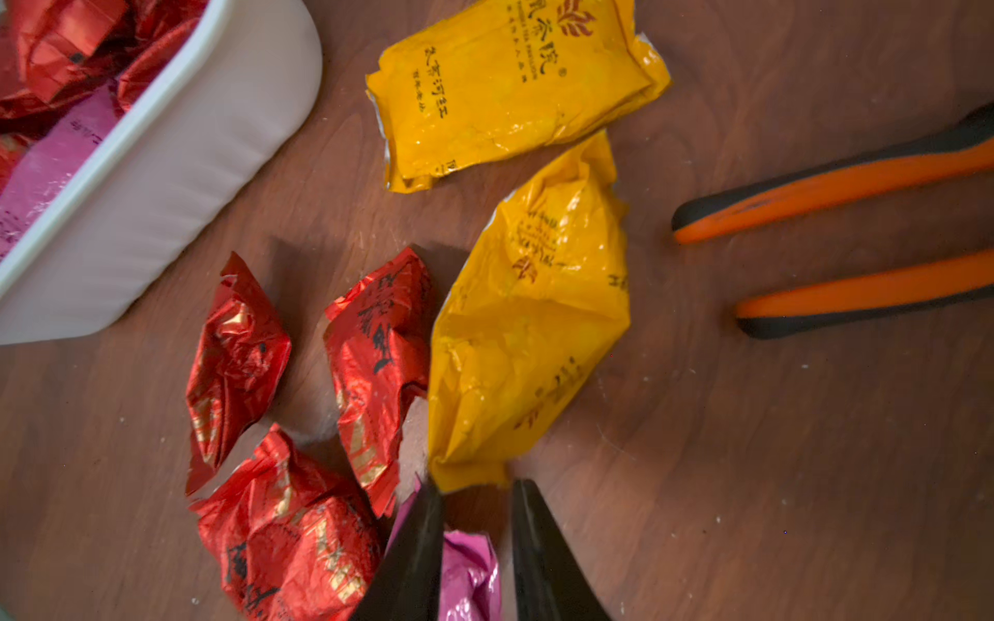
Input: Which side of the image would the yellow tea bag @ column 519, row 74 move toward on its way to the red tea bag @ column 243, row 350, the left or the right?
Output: left
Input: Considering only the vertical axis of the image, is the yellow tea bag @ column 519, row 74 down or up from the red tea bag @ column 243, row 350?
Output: up
